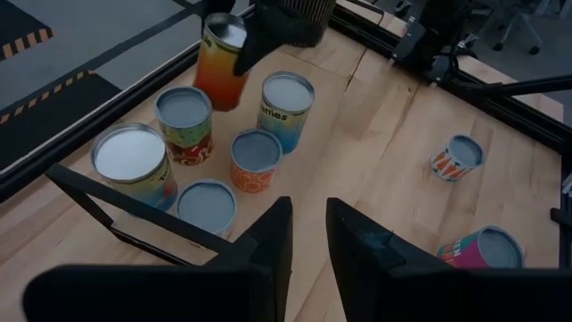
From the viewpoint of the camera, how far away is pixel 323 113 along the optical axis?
1.789 feet

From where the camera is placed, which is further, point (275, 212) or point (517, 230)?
point (517, 230)

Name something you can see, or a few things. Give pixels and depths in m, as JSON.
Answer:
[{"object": "cans", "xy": [256, 159], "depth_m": 0.355}]

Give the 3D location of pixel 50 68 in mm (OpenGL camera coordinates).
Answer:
(-1255, 503, -1512)

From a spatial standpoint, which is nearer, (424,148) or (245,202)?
(245,202)

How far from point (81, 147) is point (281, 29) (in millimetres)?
353

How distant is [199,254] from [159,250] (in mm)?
46

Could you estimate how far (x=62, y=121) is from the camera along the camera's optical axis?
129.3 centimetres

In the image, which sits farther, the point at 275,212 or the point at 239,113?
the point at 239,113

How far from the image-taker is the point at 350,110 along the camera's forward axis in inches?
22.50

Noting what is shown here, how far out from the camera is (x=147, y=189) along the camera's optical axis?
28.9 cm

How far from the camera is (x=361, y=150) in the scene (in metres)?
0.523

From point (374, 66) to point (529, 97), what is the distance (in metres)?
0.404

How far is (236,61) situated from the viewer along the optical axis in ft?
1.055

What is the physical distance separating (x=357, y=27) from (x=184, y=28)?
1613mm

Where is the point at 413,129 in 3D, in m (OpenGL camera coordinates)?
(0.252, 0.069, -0.579)

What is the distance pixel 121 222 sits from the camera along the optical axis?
0.338 meters

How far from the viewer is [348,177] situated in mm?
486
